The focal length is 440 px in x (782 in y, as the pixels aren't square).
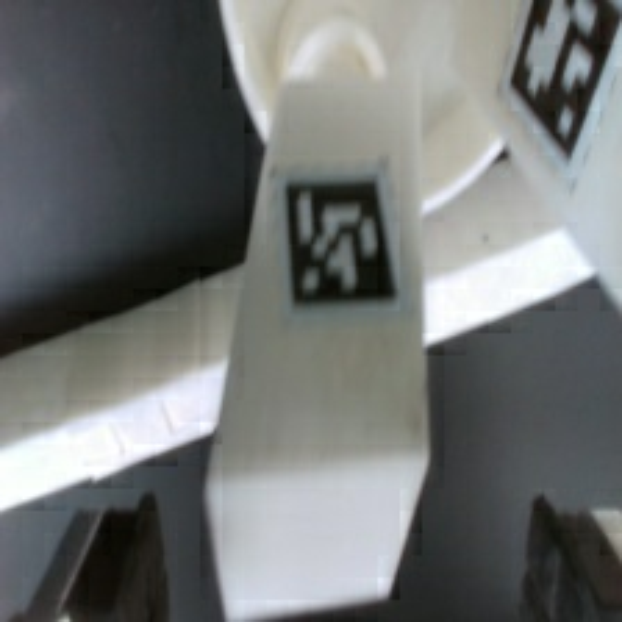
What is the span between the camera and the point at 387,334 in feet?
0.264

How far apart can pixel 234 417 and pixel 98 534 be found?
26 mm

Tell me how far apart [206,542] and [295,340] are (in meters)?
0.212

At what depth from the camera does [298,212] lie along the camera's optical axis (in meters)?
0.091

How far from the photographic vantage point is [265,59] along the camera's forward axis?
0.424ft

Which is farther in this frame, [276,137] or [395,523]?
[276,137]

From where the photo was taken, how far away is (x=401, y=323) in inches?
3.21

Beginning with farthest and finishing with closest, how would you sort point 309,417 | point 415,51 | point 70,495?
point 70,495
point 415,51
point 309,417

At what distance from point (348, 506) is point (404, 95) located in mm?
59

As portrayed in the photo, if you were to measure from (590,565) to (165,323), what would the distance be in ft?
0.499

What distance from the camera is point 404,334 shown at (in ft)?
0.264

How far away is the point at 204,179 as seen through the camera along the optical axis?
168mm

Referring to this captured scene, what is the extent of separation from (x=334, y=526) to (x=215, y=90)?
0.108m

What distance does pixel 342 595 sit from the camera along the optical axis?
8.9 cm

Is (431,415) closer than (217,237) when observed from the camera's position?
No

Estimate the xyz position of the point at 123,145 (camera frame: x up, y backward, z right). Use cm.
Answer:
(3.2, -15.8, -6.9)

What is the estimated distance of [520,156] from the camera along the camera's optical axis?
109mm

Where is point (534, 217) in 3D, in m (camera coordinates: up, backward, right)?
(0.019, -0.168, 0.083)

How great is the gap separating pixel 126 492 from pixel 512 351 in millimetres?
211

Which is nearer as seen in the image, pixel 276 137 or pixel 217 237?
pixel 276 137

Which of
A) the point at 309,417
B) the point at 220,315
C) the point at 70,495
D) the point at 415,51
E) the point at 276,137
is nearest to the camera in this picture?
the point at 309,417

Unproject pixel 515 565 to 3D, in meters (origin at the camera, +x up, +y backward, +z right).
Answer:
(-0.113, -0.341, 0.155)

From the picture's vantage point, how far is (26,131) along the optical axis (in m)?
0.150
